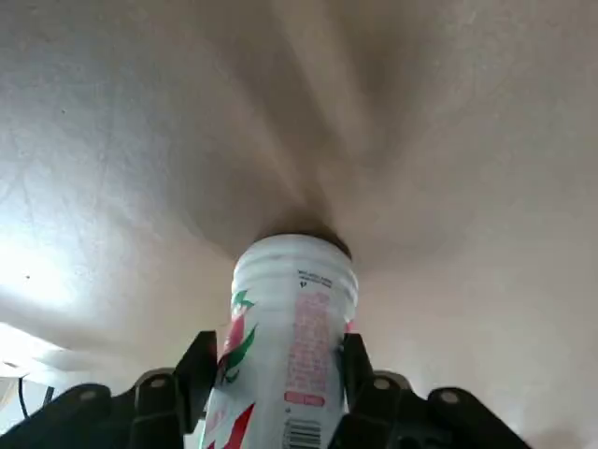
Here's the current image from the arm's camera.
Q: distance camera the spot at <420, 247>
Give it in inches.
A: ~6.9 inches
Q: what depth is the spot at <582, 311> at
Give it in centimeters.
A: ~20.7 centimeters
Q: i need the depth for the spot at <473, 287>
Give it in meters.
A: ~0.200 meters
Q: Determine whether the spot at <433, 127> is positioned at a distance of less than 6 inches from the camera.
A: yes
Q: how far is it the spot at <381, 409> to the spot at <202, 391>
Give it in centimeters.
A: ~6.3 centimeters
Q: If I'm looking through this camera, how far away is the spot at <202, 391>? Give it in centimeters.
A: ~12.3 centimeters
